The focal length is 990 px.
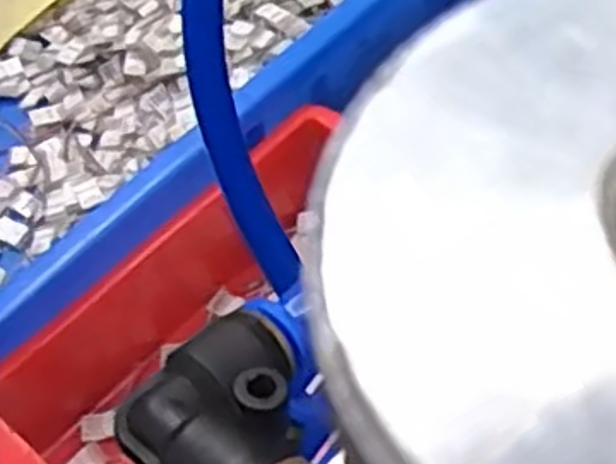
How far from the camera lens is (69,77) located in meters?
0.532

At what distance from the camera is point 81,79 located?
53.1 cm

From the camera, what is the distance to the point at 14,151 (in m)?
0.514

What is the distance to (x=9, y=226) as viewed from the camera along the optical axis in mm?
485

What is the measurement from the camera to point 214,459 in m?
0.111
